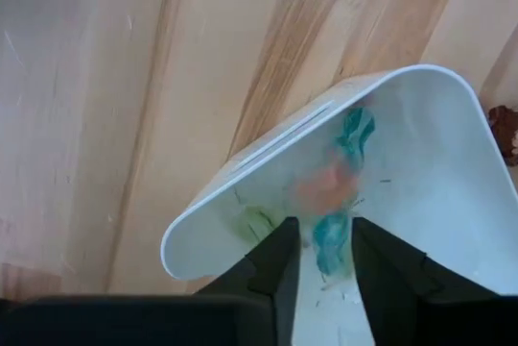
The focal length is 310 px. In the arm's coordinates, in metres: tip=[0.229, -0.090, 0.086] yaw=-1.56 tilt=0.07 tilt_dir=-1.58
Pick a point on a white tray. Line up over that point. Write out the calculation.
White tray: pixel (487, 208)
Spot straight below the gripper: (304, 157)
Error right in the image ≈ 0.090 m
Error up in the image ≈ -0.015 m
Image right, in the arm's axes = (cos(yaw), sin(yaw)) = (cos(-1.56), sin(-1.56)) = (0.011, -1.000)
Image up, in the arm's axes = (-sin(yaw), cos(yaw)) = (1.000, 0.011)
Move = error right × image right + error up × image up = 0.090 × (0.011, -1.000) + (-0.015) × (1.000, 0.011) = (-0.014, -0.090) m
Target = tip + move = (0.229, -0.090) + (-0.014, -0.090) = (0.215, -0.180) m
Length of the move = √((-0.014)² + (-0.090)²) = 0.091 m
Lined up before the move (within 0.02 m)? 0.091 ≥ 0.02, so no
